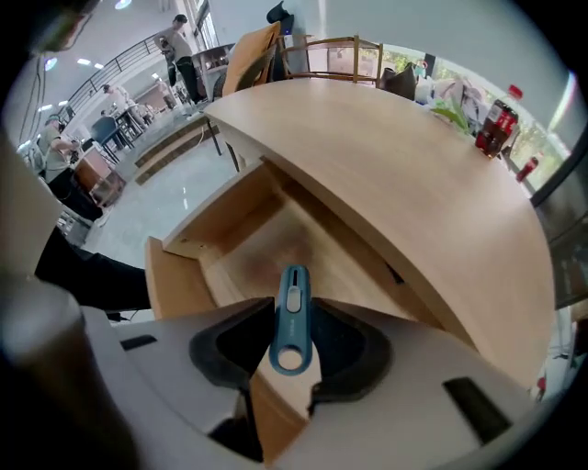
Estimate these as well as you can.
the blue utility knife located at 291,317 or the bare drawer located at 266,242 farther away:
The bare drawer
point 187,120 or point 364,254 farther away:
Point 187,120
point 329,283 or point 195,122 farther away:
Point 195,122
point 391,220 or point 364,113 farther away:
Point 364,113
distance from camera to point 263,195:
21.1cm
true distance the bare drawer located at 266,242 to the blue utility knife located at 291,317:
12.1cm
